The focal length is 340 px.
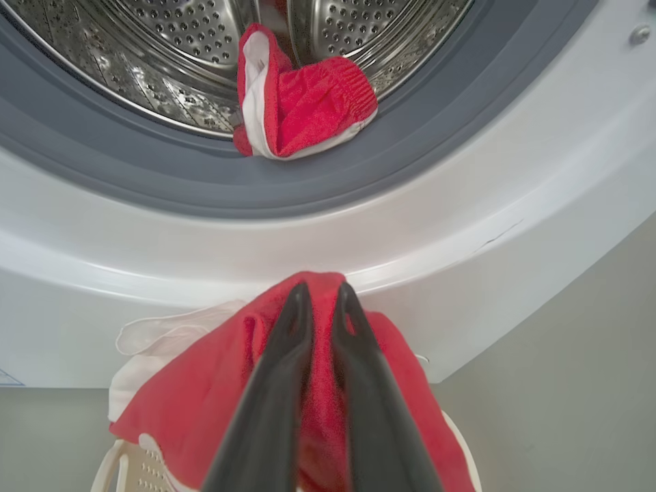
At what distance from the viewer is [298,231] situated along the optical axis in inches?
9.73

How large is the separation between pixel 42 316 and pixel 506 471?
58.9cm

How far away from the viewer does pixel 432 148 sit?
0.20m

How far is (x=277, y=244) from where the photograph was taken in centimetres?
25.5

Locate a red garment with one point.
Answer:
[206,389]

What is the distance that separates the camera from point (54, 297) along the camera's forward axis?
0.802 ft

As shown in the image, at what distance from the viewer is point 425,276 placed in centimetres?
27.0

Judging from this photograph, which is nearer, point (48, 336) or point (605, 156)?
point (605, 156)

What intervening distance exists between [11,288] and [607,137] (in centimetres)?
40.8

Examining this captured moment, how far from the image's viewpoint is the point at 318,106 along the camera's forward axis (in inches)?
8.25

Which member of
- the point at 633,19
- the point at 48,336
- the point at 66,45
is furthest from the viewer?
the point at 48,336

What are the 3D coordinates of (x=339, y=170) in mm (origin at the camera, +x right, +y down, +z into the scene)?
(8, -46, 208)

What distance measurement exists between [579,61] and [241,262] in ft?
0.80

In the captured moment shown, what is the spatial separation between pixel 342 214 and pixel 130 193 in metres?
0.14

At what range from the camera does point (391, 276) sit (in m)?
0.26

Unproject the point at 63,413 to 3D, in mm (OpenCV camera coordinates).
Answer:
(-315, 199, 366)

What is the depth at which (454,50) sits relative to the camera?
0.18 meters

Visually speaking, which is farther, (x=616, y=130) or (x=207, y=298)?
(x=207, y=298)
